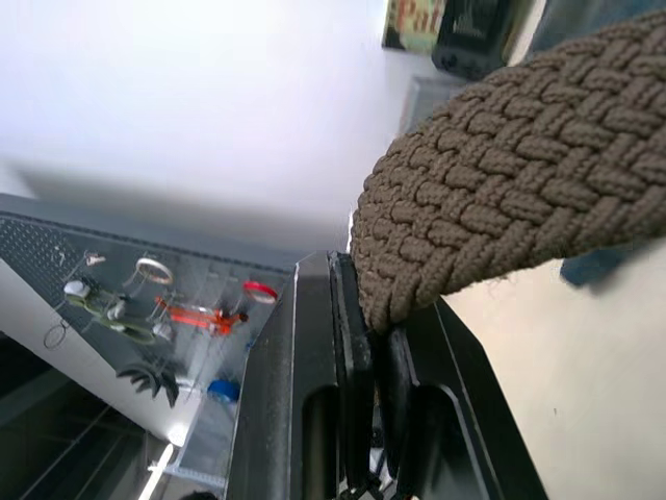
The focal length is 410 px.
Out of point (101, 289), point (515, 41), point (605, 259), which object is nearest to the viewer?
point (605, 259)

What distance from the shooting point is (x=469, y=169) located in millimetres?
64

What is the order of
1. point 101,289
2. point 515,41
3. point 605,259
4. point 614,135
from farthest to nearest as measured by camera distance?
1. point 101,289
2. point 515,41
3. point 605,259
4. point 614,135

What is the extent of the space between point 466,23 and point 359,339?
1.899 ft

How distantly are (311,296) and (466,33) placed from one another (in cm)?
57.6

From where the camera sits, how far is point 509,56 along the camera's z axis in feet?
1.774

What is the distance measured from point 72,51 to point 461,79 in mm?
745

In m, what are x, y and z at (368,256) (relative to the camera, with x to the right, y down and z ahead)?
(0.006, 0.002, 0.071)

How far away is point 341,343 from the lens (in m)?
0.062

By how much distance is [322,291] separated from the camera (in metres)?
0.070

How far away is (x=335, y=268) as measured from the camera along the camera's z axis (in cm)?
7.6

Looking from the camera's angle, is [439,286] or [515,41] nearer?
[439,286]

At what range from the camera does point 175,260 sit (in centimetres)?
99.6

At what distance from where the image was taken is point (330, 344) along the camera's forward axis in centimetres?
6.0

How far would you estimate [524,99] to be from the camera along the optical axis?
0.064m

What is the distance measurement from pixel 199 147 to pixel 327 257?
868 mm

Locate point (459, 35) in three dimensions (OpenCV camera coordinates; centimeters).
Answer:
(16.7, -27.8, 54.0)

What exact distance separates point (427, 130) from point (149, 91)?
879 mm

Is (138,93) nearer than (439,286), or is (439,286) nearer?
(439,286)

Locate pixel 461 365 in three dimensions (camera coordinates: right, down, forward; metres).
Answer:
(0.019, 0.018, 0.061)

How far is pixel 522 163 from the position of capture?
0.202ft

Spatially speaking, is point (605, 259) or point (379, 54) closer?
point (605, 259)
